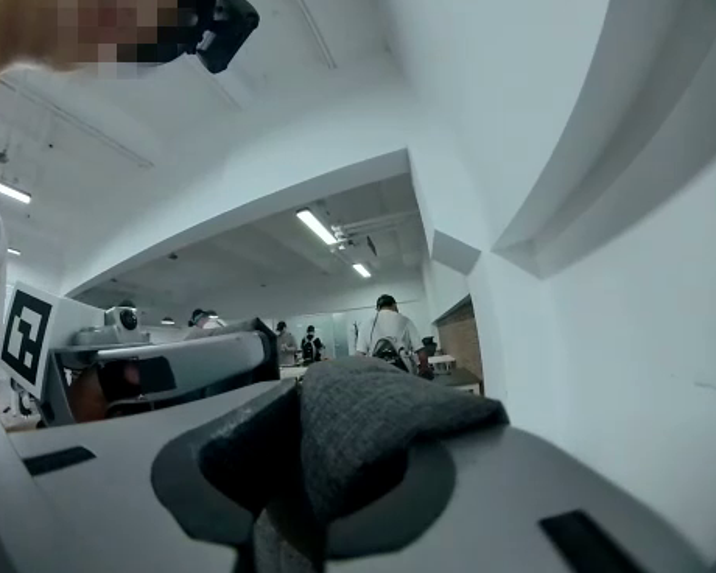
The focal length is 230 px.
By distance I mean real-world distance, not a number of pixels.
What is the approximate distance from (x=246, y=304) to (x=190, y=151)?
4.328 meters

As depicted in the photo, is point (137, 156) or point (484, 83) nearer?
point (484, 83)

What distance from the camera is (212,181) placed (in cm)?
162.7

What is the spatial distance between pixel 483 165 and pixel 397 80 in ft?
3.758

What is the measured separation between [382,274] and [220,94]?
5.168 m

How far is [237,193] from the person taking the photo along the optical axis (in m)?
1.496

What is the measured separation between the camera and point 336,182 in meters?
1.411

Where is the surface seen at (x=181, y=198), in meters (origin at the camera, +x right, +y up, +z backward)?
(-1.637, 0.829, -1.723)

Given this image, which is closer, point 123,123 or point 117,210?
point 123,123

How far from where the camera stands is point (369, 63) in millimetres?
1398

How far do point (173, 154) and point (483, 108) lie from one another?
9.911ft

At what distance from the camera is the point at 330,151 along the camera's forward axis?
1324mm

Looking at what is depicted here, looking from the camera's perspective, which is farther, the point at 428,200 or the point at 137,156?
the point at 137,156

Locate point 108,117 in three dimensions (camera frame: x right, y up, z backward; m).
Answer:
(-2.586, 1.832, -1.251)

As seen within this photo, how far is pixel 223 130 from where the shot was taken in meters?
1.727

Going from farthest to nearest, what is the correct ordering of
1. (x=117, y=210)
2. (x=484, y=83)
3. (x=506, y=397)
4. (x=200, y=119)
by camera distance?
1. (x=117, y=210)
2. (x=200, y=119)
3. (x=506, y=397)
4. (x=484, y=83)

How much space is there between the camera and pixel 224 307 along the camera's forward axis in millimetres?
5547

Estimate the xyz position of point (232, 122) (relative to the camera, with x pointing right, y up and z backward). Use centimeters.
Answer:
(-112.0, 156.5, -170.4)

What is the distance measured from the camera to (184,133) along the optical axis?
1889 millimetres

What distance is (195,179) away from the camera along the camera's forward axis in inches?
67.47

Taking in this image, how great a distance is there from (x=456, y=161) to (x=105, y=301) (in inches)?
308.04

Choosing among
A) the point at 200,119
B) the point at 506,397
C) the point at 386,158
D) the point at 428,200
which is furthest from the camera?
the point at 200,119

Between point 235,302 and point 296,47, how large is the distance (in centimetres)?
558.4
